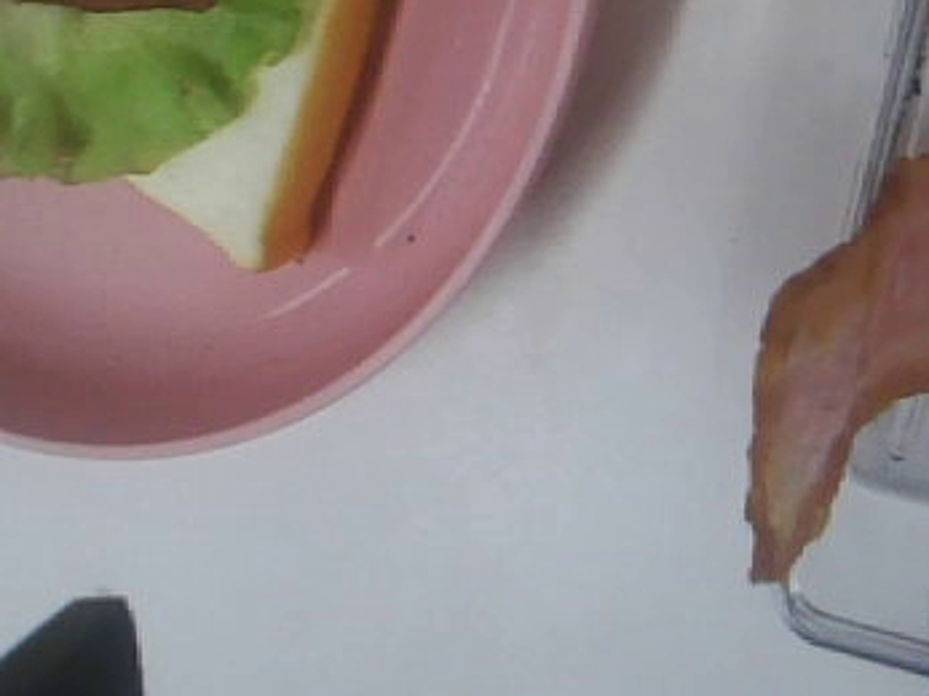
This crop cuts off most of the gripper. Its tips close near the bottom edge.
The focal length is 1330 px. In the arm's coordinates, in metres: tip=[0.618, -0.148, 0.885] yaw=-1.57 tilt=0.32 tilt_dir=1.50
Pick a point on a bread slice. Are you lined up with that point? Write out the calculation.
Bread slice: pixel (242, 186)
Where the gripper would land: (736, 256)
Offset right in the image ≈ -0.087 m
Offset up in the image ≈ 0.011 m
Image right, in the arm's axes = (cos(yaw), sin(yaw)) = (cos(-1.57), sin(-1.57)) = (0.001, -1.000)
Image up, in the arm's axes = (-sin(yaw), cos(yaw)) = (1.000, 0.001)
Move = offset right · image right + offset up · image up = -0.087 · (0.001, -1.000) + 0.011 · (1.000, 0.001) = (0.011, 0.087) m
New position = tip + move = (0.618, -0.148) + (0.011, 0.087) = (0.629, -0.061) m
Distance to move = √(0.011² + 0.087²) = 0.088 m
Lined up (within 0.02 m)? 0.088 ≥ 0.02, so no
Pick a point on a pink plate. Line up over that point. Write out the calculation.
Pink plate: pixel (52, 314)
Where the gripper would land: (736, 256)
Offset right in the image ≈ -0.138 m
Offset up in the image ≈ -0.023 m
Image right, in the arm's axes = (cos(yaw), sin(yaw)) = (cos(-1.57), sin(-1.57)) = (0.001, -1.000)
Image up, in the arm's axes = (-sin(yaw), cos(yaw)) = (1.000, 0.001)
Move = offset right · image right + offset up · image up = -0.138 · (0.001, -1.000) + (-0.023) · (1.000, 0.001) = (-0.023, 0.138) m
New position = tip + move = (0.618, -0.148) + (-0.023, 0.138) = (0.595, -0.010) m
Distance to move = √((-0.023)² + 0.138²) = 0.140 m
Lined up already (within 0.02 m)? 0.140 ≥ 0.02, so no
